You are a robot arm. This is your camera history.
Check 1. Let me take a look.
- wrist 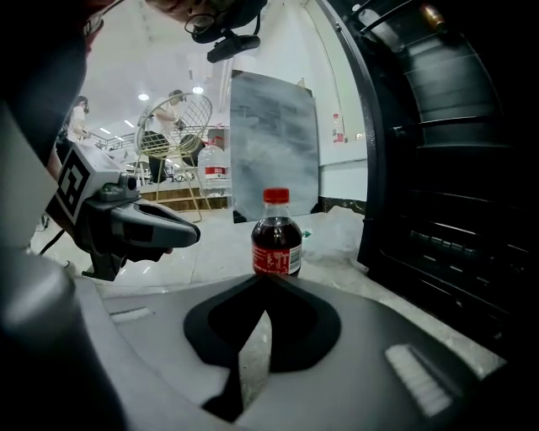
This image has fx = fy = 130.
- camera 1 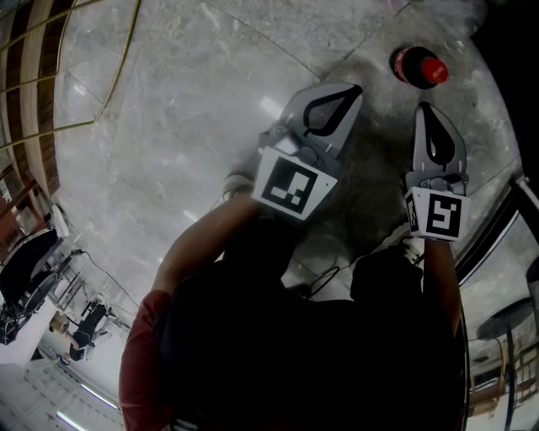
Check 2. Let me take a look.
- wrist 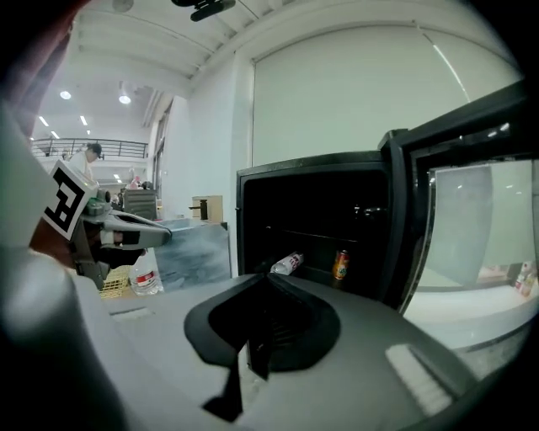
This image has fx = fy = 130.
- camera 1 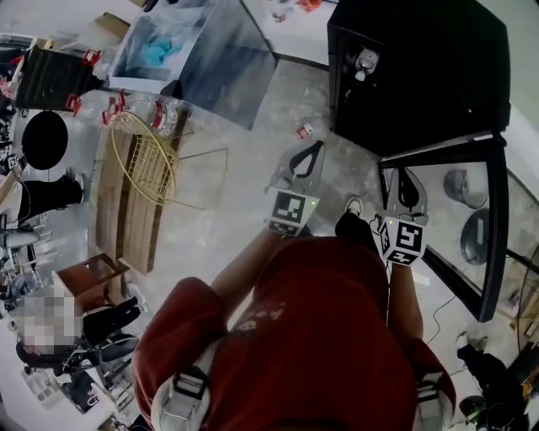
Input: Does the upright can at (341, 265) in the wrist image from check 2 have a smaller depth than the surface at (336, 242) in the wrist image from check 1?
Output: No.
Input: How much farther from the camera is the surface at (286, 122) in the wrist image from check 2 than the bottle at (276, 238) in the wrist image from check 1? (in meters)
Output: 0.750 m.
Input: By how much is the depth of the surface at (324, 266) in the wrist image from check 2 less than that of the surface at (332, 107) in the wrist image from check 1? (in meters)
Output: 0.180 m.
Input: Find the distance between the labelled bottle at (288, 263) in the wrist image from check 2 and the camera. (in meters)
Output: About 0.493 m.
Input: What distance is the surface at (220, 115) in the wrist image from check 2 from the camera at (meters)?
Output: About 1.018 m.
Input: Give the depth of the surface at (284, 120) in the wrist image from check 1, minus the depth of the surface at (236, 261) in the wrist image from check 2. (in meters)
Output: -0.414 m.
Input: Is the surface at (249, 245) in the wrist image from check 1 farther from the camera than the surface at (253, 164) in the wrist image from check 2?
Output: No.
